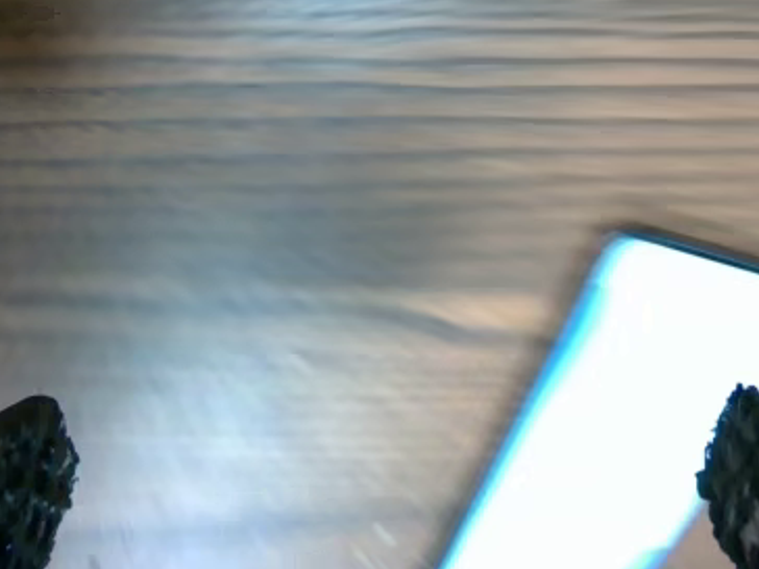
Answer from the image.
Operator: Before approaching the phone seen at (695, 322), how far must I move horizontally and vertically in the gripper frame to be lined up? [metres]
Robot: 0.082 metres to the right, then 0.041 metres down
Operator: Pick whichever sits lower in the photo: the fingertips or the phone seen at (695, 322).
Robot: the fingertips
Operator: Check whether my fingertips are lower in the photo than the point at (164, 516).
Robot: no
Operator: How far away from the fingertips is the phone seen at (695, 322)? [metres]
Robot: 0.124 metres
